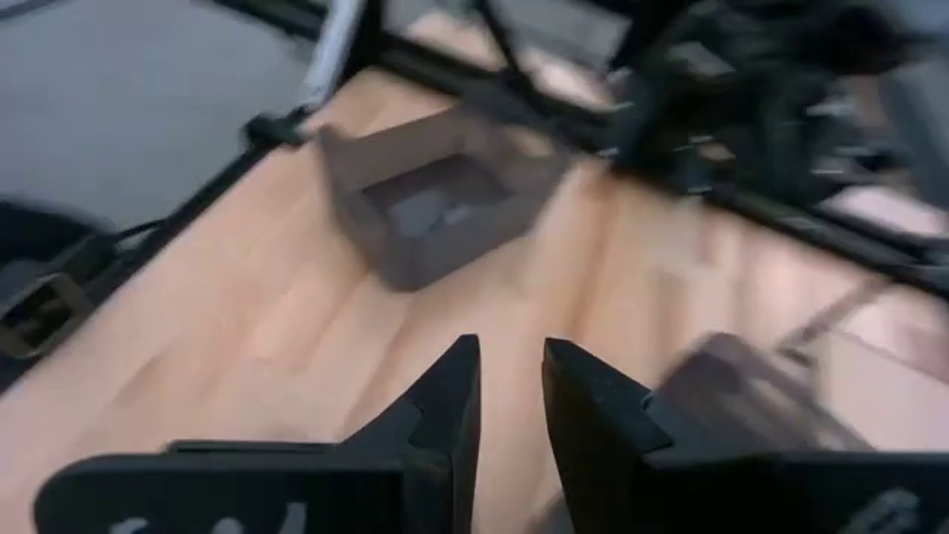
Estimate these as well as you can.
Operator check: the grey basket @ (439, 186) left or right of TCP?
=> Left
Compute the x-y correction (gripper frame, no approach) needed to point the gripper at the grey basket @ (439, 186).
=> 4.3 centimetres to the left; 3.5 centimetres down
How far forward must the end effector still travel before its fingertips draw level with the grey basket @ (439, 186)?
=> Around 37.5 centimetres
